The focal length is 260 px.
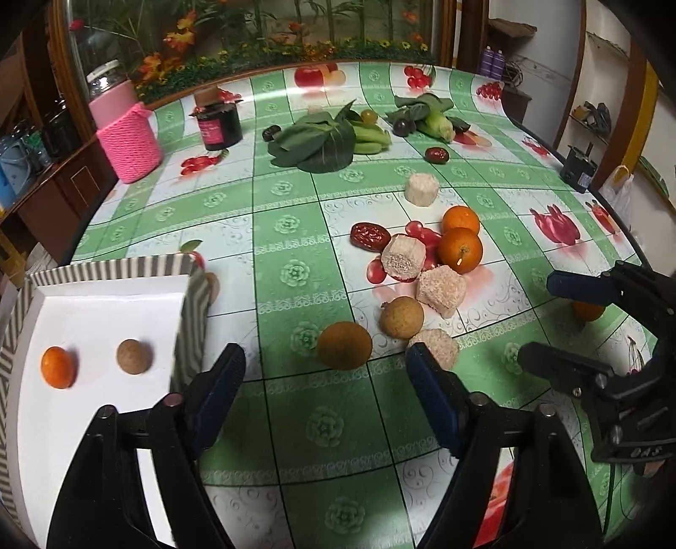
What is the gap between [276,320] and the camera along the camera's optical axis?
15.5cm

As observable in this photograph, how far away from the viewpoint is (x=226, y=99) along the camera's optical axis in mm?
358

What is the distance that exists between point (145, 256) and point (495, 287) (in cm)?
24.6

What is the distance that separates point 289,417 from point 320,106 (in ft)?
1.381

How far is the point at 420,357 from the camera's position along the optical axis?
3.91 inches

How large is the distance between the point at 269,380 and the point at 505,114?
2.206 ft

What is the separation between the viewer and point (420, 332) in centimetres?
13.1

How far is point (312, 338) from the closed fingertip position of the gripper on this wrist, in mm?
18

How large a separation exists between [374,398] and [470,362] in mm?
62

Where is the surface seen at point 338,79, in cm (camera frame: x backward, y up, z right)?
(-36.4, 35.1, 2.2)

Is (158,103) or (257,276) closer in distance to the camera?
(257,276)

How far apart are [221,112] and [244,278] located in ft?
0.781

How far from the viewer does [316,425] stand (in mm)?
118

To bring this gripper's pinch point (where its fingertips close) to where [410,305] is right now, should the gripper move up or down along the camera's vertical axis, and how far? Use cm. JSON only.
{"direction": "up", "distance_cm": 2.0}

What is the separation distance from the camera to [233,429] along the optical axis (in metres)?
0.116

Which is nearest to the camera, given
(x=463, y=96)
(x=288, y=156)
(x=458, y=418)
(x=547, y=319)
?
(x=458, y=418)

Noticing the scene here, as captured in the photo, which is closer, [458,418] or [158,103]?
[458,418]

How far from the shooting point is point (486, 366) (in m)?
0.129

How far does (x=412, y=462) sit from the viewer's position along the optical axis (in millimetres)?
102

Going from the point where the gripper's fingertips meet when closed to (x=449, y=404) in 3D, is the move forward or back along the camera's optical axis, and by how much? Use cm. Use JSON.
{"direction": "back", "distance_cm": 6.1}

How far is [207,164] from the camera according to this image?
27.8cm

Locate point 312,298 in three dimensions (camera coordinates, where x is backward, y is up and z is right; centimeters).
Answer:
(-16.2, -1.3, -0.8)

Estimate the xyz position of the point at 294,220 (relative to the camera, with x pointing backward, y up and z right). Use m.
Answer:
(-0.205, 0.046, -0.025)

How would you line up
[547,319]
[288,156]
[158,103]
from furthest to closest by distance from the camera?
[158,103] > [288,156] > [547,319]

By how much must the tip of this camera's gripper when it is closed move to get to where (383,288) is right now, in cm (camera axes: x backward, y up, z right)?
(-3.4, 2.8, 3.7)

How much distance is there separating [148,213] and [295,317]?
209 millimetres
